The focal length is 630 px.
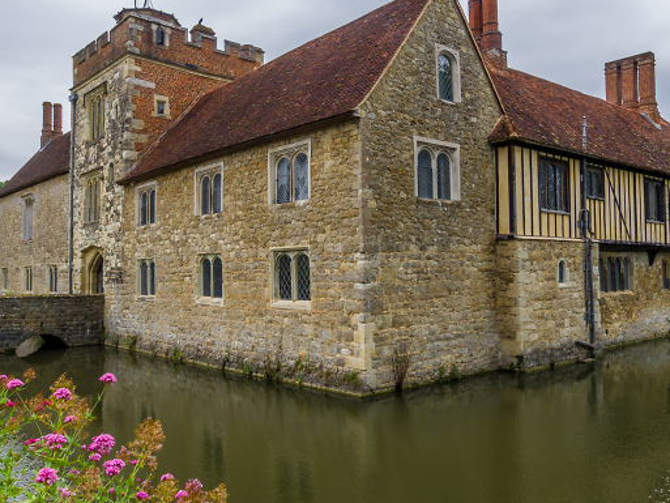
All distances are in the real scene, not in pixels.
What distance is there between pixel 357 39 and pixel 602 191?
7119 mm

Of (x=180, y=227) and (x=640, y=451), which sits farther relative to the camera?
(x=180, y=227)

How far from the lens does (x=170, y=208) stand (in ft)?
52.7

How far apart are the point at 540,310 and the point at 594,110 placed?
893cm

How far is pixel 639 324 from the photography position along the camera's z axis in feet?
54.4

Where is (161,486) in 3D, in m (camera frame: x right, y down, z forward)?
(-0.86, 1.16, 3.28)

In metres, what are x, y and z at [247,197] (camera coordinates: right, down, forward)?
(-1.83, -1.16, 13.34)

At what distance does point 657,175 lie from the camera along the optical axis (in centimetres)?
1692

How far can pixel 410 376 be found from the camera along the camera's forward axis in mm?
11372

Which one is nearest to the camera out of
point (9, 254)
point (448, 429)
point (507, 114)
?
point (448, 429)

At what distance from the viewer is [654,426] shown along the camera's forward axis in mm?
8724

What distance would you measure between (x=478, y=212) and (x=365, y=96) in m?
3.64

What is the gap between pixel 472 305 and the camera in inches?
493

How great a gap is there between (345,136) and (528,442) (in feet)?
19.0

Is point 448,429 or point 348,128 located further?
point 348,128

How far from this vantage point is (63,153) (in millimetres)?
24352

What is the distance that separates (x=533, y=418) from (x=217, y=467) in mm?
4621

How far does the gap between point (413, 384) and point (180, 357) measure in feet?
21.2

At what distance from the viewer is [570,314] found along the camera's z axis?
45.3ft

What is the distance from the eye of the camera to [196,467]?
7467 millimetres

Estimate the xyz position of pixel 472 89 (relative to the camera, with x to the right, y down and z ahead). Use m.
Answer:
(2.88, -3.40, 12.85)

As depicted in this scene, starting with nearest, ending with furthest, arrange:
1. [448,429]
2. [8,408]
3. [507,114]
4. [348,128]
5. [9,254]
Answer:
[8,408] < [448,429] < [348,128] < [507,114] < [9,254]
